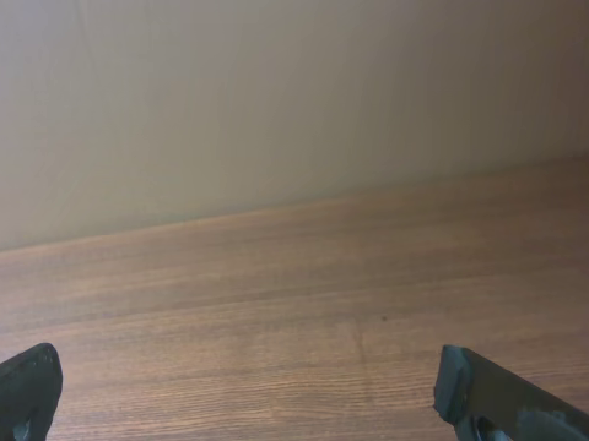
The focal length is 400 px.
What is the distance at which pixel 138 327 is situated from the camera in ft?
1.320

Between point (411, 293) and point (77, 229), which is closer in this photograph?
point (411, 293)

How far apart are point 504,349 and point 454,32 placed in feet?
1.367

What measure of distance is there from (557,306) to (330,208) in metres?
0.304

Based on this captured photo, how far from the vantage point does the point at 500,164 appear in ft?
2.081

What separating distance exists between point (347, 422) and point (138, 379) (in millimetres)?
184

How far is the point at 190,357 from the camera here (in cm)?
35.7

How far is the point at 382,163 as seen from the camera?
620 millimetres

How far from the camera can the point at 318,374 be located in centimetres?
32.2

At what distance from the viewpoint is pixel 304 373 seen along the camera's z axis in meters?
0.325

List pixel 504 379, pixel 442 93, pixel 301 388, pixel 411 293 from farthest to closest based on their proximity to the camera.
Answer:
pixel 442 93, pixel 411 293, pixel 301 388, pixel 504 379

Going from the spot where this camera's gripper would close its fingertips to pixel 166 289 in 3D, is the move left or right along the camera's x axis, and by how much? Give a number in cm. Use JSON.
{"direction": "left", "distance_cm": 14.3}

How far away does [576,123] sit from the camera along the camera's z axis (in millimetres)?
613

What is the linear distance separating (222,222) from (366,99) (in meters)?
0.276

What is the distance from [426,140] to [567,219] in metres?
0.210

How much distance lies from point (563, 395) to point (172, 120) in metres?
0.526

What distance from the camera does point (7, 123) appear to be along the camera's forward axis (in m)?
0.547

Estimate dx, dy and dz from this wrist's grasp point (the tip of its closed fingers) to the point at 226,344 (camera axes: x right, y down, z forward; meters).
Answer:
(-0.054, 0.081, 0.270)

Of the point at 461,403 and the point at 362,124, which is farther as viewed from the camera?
the point at 362,124

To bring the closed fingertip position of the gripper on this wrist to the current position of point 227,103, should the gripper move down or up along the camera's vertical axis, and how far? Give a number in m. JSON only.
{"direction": "up", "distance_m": 0.202}

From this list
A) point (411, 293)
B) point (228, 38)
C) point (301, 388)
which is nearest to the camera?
point (301, 388)

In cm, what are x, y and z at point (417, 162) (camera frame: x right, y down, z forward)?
(18.5, -8.8, 62.3)

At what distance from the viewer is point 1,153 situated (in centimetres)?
56.6

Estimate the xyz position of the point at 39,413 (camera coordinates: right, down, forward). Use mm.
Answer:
(-55, 42, 80)

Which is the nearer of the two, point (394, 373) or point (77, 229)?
point (394, 373)

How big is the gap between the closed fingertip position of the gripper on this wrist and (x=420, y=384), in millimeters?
248

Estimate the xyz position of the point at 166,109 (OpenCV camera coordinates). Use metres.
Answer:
(-0.185, -0.160, 0.558)
